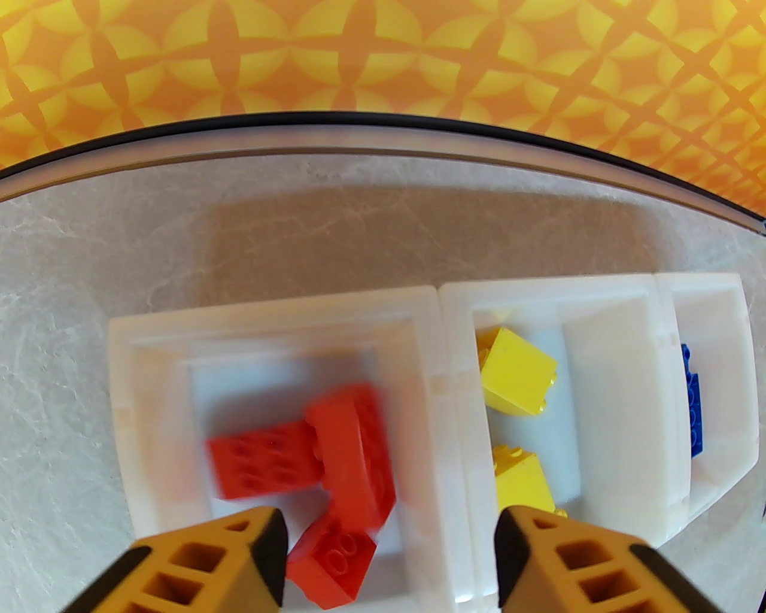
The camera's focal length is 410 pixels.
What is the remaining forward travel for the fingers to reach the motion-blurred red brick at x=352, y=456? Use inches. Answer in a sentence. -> The axial distance from the jaws to the motion-blurred red brick at x=352, y=456 is 2.3 in.
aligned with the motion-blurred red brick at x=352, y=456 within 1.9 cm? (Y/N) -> N
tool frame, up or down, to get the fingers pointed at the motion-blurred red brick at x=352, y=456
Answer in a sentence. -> To aim directly at the motion-blurred red brick at x=352, y=456, the end effector must shift, in its own frame, down.
